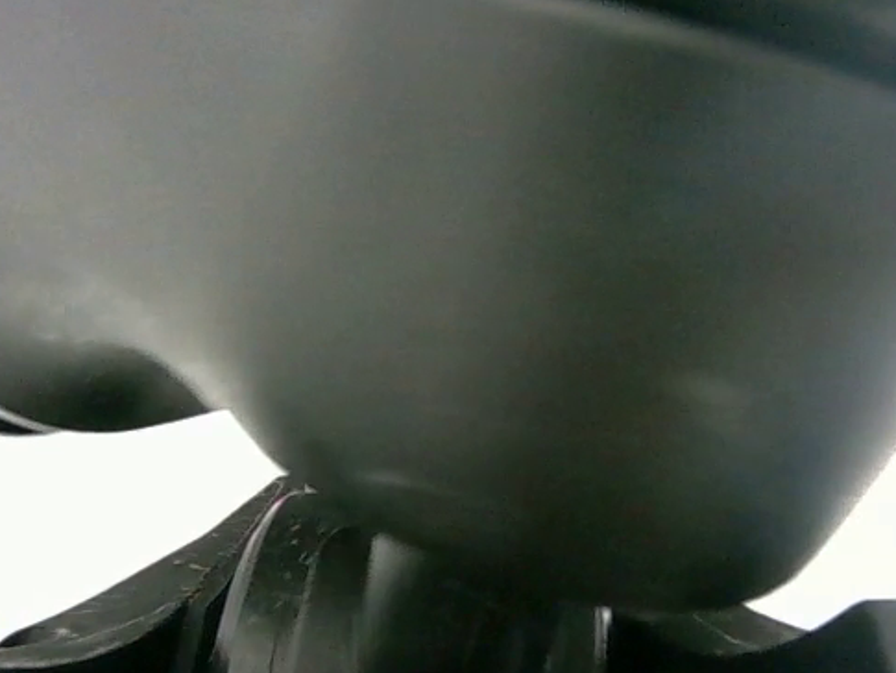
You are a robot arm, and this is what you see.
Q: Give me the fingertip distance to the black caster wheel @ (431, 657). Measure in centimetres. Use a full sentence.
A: The separation between the fingertips and the black caster wheel @ (431, 657) measures 8.3 centimetres.
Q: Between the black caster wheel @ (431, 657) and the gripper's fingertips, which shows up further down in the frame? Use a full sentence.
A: The black caster wheel @ (431, 657) is further down in the frame.
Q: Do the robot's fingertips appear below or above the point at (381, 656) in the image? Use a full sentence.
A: The robot's fingertips appear above the point at (381, 656) in the image.
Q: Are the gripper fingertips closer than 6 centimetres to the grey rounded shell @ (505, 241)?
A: Nope.
